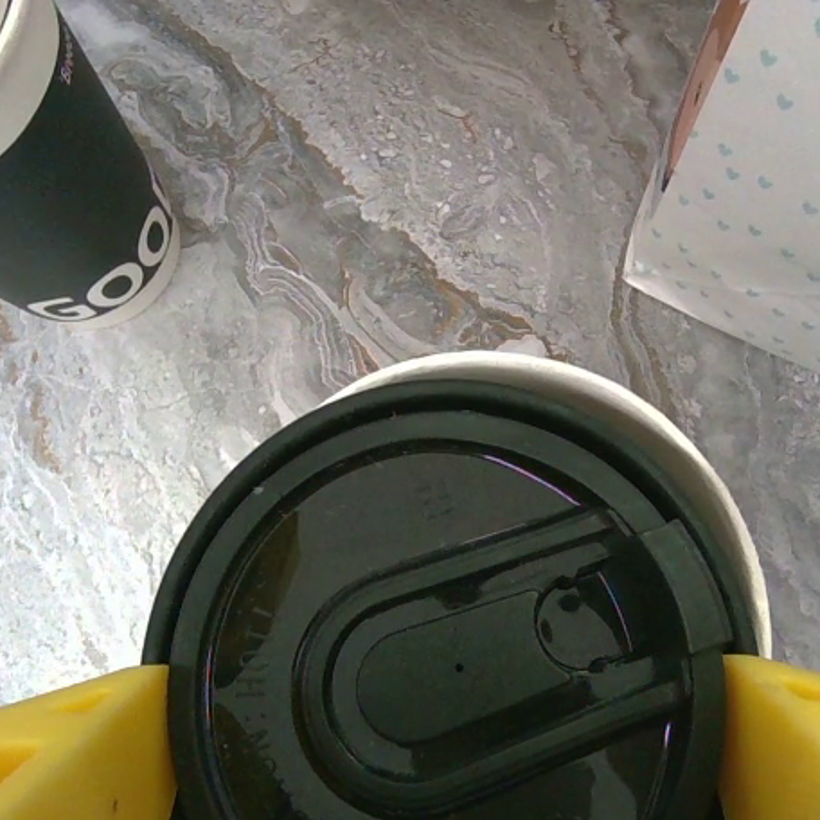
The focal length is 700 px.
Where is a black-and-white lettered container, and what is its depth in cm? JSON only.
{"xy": [6, 171], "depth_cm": 16.6}
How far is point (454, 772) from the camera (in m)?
0.09
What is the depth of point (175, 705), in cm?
9.1
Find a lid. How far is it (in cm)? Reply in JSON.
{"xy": [445, 624], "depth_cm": 9.2}
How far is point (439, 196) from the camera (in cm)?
25.5
